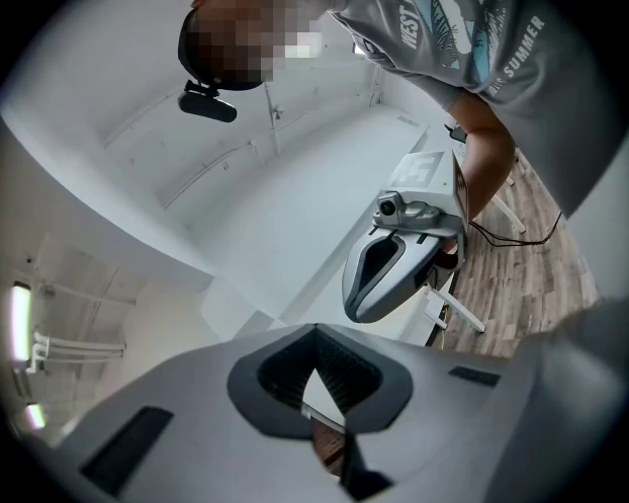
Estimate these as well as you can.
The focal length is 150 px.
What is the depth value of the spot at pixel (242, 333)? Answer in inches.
41.8
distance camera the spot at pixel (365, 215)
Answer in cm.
165.9
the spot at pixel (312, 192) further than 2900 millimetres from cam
no
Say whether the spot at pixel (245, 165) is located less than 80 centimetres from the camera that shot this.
no
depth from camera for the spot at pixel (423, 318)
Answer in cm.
133.2
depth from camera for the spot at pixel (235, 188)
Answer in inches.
74.3
